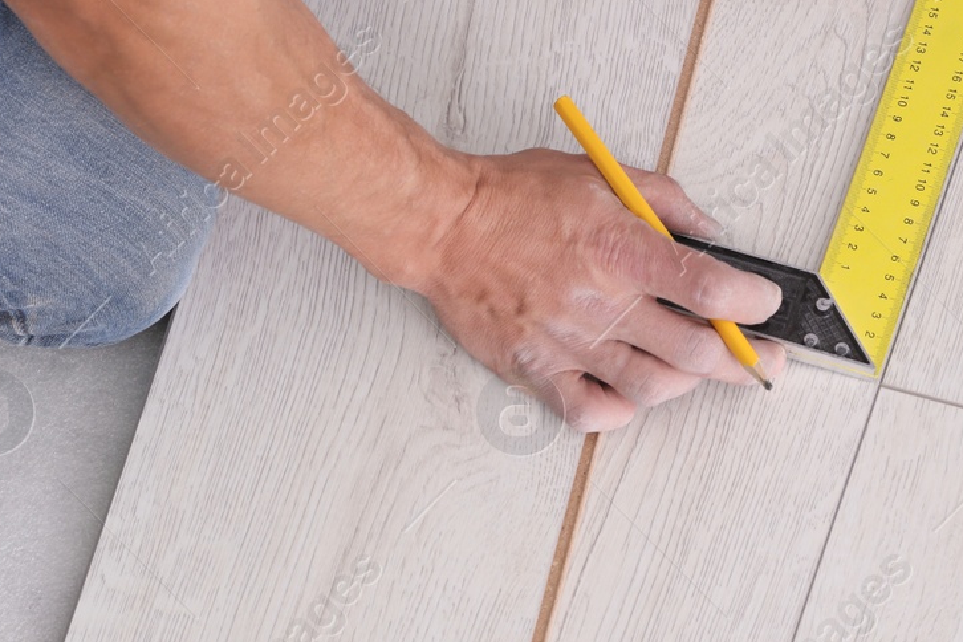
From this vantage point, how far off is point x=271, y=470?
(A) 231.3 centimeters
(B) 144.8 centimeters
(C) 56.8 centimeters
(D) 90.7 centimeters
(D) 90.7 centimeters
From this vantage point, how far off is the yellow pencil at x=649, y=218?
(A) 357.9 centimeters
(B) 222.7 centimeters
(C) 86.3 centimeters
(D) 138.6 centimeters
(C) 86.3 centimeters
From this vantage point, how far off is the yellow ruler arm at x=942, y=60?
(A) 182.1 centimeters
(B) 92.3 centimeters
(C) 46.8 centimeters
(B) 92.3 centimeters
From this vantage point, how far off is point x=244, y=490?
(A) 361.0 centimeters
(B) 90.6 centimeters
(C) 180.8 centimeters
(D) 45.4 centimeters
(B) 90.6 centimeters
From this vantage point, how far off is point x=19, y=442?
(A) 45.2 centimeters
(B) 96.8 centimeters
(B) 96.8 centimeters
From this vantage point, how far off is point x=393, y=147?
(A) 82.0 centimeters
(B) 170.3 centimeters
(A) 82.0 centimeters
